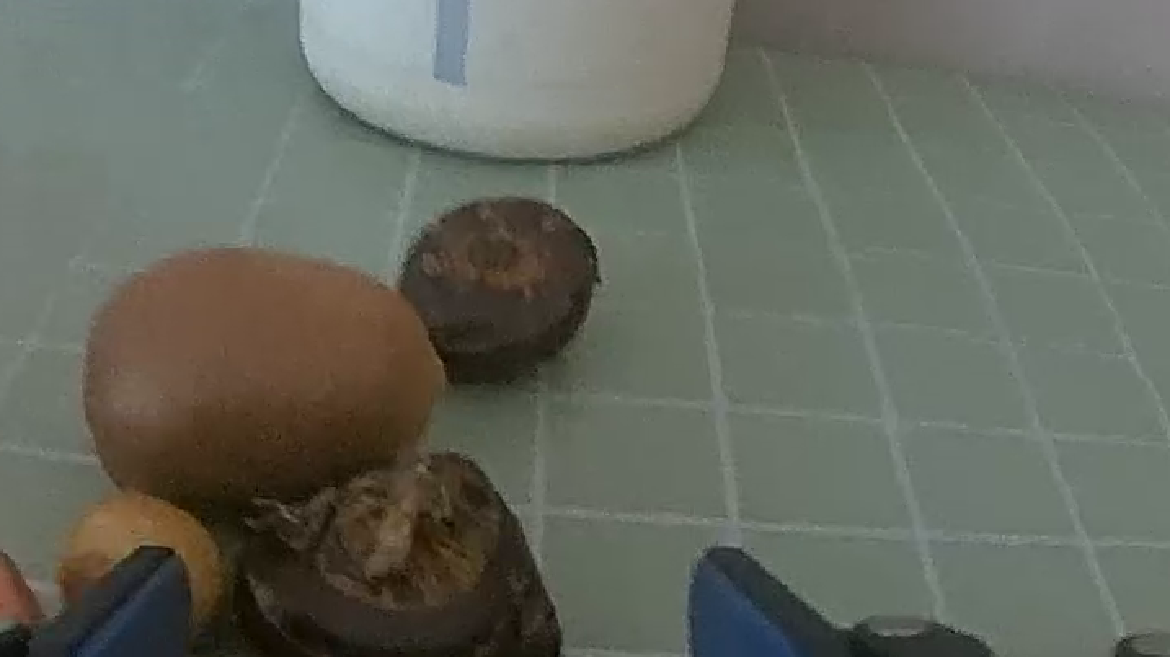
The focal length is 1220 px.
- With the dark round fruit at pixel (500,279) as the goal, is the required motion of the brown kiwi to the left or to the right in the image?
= right
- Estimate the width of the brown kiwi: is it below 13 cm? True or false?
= True
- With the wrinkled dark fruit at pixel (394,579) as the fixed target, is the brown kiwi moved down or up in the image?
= down
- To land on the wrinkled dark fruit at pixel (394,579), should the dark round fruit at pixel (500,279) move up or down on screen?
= down
